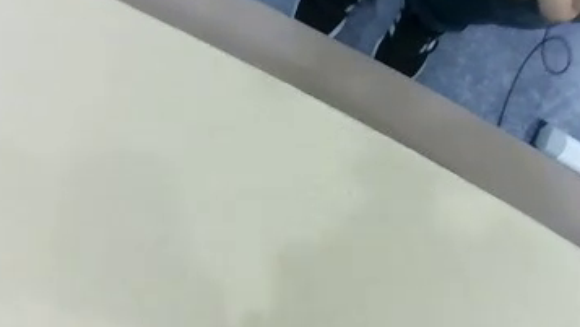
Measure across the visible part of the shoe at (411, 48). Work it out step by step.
True span ~ 9.0 cm
Opposite edges: (388, 31), (426, 59)
Span in pixels = sqrt((426 - 388)**2 + (59 - 31)**2) = 47 px
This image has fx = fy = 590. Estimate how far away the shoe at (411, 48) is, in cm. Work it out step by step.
Depth = focal length * true span / span in pixels = 590 * 9.0 / 47 = 113.0 cm
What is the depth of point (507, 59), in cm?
108.9
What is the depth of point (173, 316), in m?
0.17
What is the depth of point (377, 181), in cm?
16.3
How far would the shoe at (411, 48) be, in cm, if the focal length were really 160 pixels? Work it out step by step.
Depth = focal length * true span / span in pixels = 160 * 9.0 / 47 = 30.6 cm
